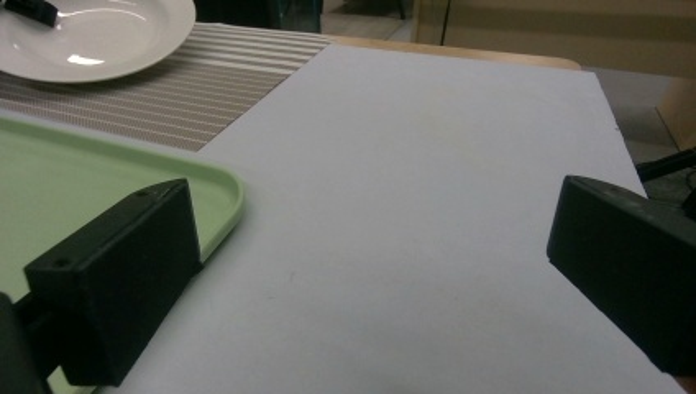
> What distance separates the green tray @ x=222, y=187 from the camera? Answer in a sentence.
The estimated depth of the green tray @ x=222, y=187 from the camera is 219 millimeters.
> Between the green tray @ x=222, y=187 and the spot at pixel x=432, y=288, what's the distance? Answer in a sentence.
Taking depth into account, the green tray @ x=222, y=187 and the spot at pixel x=432, y=288 are 136 millimeters apart.
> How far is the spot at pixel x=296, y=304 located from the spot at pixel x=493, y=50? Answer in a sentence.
The Euclidean distance from the spot at pixel x=296, y=304 to the spot at pixel x=493, y=50 measures 1507 millimeters.
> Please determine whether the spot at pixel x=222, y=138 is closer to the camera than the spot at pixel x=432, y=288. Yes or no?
No.
